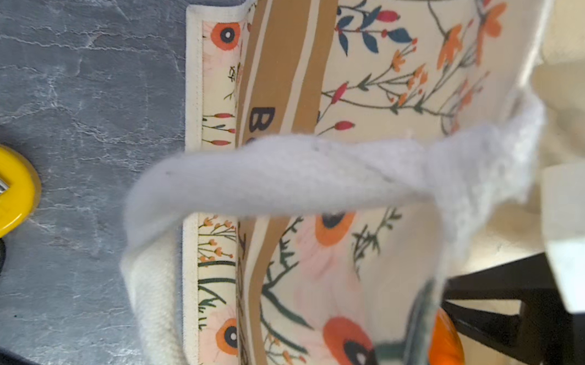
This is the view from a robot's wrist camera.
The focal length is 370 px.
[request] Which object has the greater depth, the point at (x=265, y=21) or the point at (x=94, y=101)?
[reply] The point at (x=94, y=101) is further away.
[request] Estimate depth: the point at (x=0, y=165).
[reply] Estimated at 0.277 meters.
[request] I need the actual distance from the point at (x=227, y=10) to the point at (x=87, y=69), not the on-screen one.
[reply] Somewhere around 0.107 meters.
